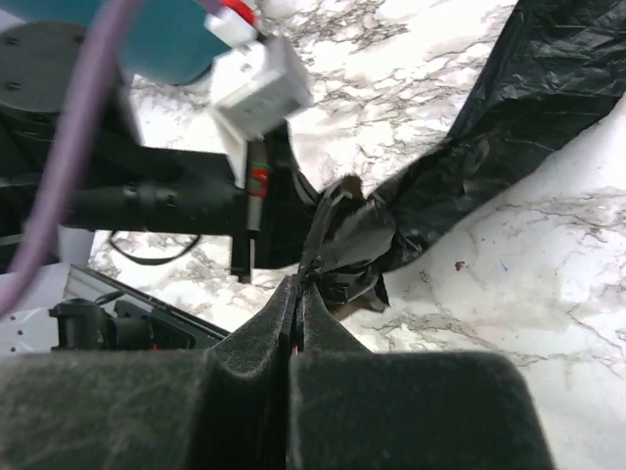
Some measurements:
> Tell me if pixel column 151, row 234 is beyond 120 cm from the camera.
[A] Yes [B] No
[B]
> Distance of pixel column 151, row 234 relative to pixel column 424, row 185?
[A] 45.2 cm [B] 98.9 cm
[A]
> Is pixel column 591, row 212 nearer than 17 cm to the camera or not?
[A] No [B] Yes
[A]
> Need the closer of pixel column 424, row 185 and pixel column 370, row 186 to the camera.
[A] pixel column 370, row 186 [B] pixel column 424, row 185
[B]
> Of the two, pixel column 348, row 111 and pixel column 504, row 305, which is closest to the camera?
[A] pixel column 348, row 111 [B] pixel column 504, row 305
[B]
